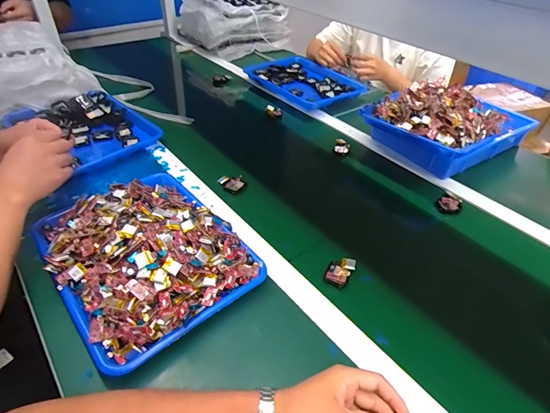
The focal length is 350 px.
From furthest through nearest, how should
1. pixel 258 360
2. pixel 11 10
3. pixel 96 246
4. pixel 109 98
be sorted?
pixel 11 10 > pixel 109 98 > pixel 96 246 > pixel 258 360

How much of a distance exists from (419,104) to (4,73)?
92.8 cm

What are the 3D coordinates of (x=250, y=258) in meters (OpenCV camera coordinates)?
(-0.037, 0.077, 0.529)

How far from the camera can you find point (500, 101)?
2.125m

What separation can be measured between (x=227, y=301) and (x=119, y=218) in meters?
0.212

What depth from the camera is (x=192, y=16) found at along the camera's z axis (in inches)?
51.09

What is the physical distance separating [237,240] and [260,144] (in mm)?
986

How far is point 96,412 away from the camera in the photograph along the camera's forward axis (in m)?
0.338

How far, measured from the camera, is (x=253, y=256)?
529 mm

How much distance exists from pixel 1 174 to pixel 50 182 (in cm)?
5.9

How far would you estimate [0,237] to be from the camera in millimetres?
463

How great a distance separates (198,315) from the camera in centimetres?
46.0

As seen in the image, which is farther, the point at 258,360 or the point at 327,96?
the point at 327,96

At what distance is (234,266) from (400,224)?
1.617 feet

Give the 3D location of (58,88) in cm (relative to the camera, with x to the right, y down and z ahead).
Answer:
(-53.2, -29.0, 87.3)

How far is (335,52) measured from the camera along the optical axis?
42.82 inches

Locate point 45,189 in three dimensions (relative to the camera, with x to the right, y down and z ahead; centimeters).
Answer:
(-33.9, -2.6, 52.3)

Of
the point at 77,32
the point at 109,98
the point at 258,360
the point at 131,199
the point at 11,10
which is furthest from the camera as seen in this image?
the point at 77,32

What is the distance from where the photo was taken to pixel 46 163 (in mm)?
525

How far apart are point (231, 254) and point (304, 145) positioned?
1092 millimetres

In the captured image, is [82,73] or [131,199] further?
[82,73]

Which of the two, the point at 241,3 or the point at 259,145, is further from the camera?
the point at 259,145

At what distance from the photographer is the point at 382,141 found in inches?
32.35
